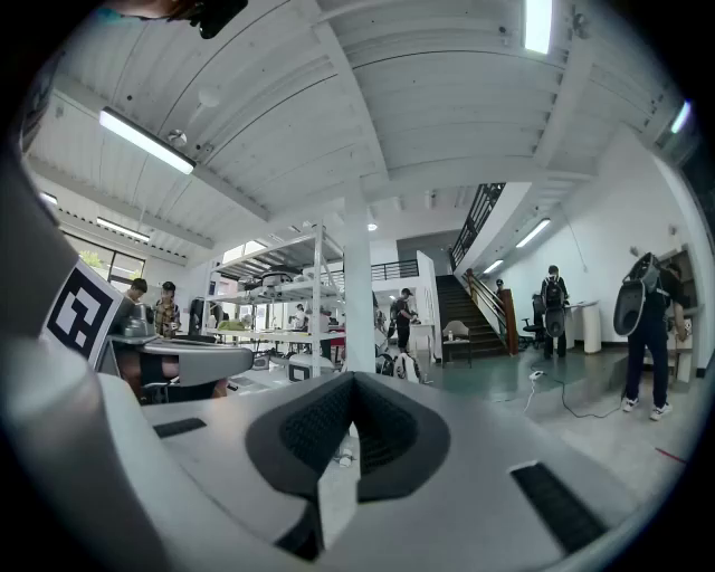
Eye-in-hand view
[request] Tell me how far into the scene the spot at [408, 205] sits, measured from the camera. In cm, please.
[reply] 601.1 centimetres
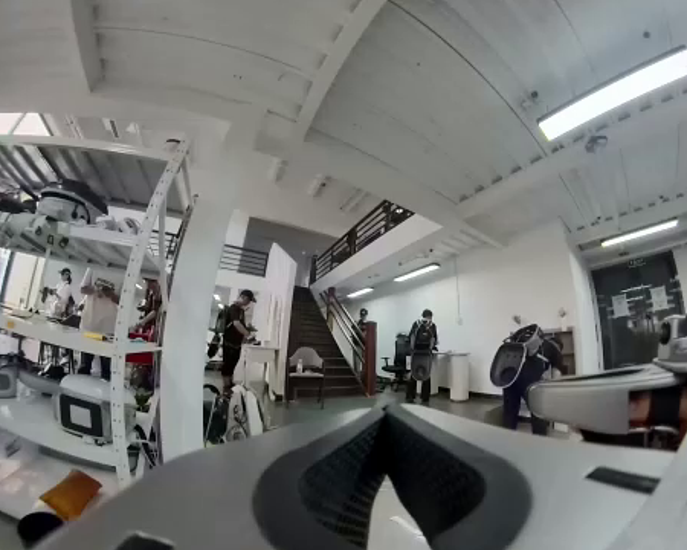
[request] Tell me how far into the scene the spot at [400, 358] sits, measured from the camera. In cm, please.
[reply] 380.9 centimetres
